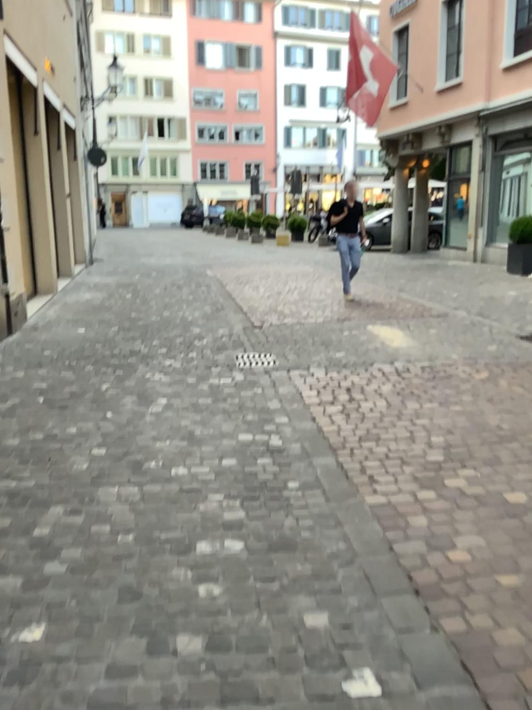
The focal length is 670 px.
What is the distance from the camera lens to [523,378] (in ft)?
15.7

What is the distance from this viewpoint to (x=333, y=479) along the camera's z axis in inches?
134

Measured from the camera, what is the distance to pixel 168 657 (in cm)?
203

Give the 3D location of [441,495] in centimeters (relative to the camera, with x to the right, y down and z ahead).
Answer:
(82, 65, 315)

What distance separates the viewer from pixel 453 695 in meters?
1.91

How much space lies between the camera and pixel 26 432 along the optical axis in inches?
153

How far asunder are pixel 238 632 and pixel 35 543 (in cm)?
102

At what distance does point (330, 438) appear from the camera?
13.0 ft

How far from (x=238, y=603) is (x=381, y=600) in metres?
0.49

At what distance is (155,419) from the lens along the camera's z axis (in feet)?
13.6

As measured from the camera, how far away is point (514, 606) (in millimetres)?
2292

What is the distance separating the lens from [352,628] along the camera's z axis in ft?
7.23

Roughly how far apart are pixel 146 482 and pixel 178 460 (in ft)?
1.02

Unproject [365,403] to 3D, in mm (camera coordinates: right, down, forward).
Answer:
(655, 321, 4442)

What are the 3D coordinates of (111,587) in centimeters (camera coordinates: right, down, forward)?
(-54, 82, 239)

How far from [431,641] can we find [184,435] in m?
2.12

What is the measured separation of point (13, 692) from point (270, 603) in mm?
846
